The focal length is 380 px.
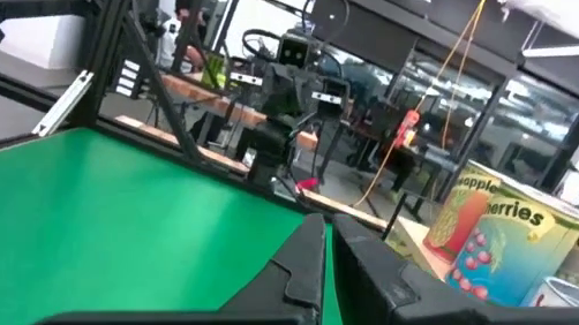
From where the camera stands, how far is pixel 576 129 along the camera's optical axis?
14.723ft

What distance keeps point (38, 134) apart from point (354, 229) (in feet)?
2.294

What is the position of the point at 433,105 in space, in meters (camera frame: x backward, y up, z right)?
(-4.576, 0.703, 1.772)

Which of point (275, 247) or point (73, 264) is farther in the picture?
point (275, 247)

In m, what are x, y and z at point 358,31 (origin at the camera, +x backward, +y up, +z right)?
(-4.561, 1.589, 0.837)

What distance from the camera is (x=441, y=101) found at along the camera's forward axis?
179.82 inches

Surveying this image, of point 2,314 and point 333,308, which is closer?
point 2,314

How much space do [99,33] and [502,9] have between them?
493.9 centimetres

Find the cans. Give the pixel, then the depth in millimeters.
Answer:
(504, 248), 279 millimeters

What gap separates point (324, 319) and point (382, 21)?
15.092ft

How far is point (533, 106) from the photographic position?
4508 mm

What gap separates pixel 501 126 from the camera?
456.8 centimetres

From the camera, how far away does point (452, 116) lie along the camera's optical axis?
15.037ft

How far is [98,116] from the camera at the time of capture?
78.5 centimetres

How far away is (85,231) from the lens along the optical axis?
17.62 inches

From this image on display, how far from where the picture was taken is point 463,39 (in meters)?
4.464

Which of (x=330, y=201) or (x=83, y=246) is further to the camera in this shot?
(x=330, y=201)

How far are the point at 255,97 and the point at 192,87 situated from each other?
134.1cm
